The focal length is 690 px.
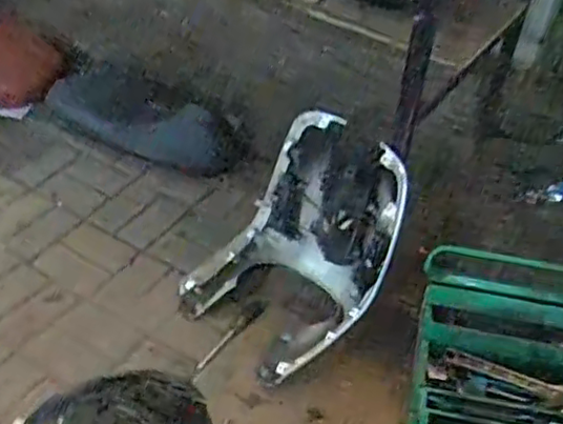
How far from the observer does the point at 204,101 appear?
2114 millimetres

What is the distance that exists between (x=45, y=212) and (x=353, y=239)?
0.874 meters

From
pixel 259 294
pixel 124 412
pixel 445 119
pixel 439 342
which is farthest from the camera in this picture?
pixel 445 119

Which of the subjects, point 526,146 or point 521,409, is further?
point 526,146

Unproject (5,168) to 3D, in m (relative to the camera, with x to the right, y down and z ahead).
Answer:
(-0.828, -0.127, 2.116)

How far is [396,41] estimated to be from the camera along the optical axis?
1.871 m

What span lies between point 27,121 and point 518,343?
5.128 ft

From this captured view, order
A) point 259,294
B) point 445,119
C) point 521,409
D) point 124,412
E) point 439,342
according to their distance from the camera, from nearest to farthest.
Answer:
point 124,412 < point 521,409 < point 439,342 < point 259,294 < point 445,119

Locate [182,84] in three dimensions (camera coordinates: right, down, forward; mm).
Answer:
(-293, -374, 2081)

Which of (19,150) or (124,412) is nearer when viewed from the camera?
(124,412)

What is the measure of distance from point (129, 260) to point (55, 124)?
60.3 cm

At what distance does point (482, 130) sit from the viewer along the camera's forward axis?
2038 mm

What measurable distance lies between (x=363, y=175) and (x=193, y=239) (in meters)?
0.531

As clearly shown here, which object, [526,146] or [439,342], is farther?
[526,146]

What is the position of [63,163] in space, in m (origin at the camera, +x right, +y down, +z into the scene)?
(-0.680, -0.149, 2.192)

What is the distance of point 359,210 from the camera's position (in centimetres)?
162.1

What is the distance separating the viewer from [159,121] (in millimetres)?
2211

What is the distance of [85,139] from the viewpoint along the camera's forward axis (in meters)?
2.186

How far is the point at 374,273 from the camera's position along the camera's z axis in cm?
161.1

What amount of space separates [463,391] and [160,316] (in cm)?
72.6

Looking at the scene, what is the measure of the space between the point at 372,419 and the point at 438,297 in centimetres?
30.7

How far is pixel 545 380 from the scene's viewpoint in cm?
148.7

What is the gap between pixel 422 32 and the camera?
1.732 meters
